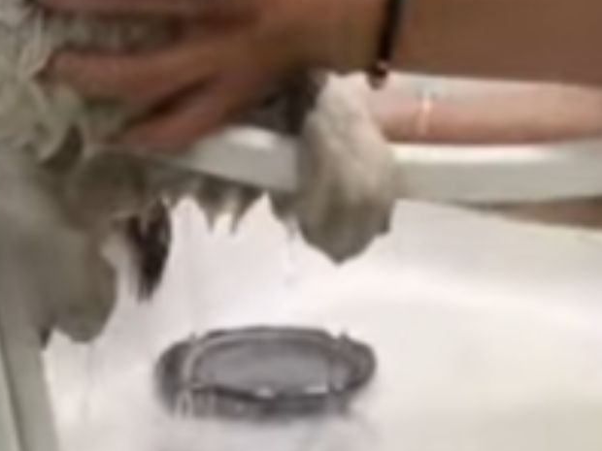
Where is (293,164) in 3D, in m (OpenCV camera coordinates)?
(0.00, -0.02, 0.70)

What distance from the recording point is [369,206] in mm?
701

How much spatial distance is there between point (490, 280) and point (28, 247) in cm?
33

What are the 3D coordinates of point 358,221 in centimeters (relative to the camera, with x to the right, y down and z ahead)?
(2, 0, 71)

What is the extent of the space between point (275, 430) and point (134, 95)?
288mm

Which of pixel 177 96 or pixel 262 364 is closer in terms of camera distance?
pixel 177 96

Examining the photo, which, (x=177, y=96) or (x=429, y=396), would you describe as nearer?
(x=177, y=96)

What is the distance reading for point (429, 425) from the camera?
0.95 m

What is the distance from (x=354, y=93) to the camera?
717 millimetres

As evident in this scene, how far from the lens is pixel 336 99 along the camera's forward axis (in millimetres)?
704

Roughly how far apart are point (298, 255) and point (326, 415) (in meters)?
0.10

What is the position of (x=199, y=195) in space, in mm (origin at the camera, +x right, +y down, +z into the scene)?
(-37, -11, 731)

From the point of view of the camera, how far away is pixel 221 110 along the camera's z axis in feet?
2.27

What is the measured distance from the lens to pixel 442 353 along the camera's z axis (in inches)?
40.4

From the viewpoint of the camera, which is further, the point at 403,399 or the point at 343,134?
the point at 403,399

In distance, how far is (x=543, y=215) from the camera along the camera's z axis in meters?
0.82

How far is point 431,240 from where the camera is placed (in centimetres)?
87

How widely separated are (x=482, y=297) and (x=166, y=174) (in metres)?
0.33

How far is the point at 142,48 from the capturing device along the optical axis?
682mm

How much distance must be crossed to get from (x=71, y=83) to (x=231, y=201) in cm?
8

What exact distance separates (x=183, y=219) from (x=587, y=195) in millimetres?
154
